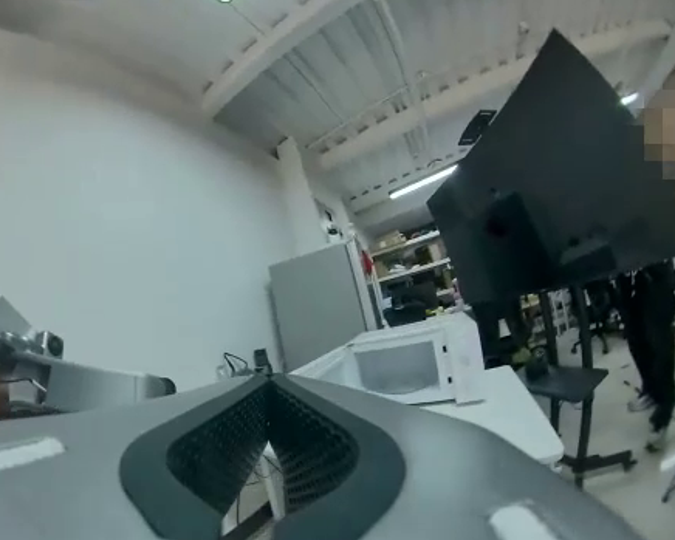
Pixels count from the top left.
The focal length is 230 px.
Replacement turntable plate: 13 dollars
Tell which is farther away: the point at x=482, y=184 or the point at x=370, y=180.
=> point at x=370, y=180
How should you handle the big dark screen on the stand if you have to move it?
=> Move it slowly by its stand, keeping it steady and avoiding any pressure on the panel.
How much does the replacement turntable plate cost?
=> 13 dollars
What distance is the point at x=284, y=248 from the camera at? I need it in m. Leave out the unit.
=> 1.80
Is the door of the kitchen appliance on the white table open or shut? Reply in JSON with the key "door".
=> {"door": "open"}
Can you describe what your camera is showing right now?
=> It shows a tilted view of a workshop-like room with a white microwave on a white table, a large dark screen on a stand, a grey cabinet, stocked shelves and part of a person at the right.
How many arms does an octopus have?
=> An octopus has eight arms.
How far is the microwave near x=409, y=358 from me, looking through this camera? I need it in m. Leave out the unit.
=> 0.99
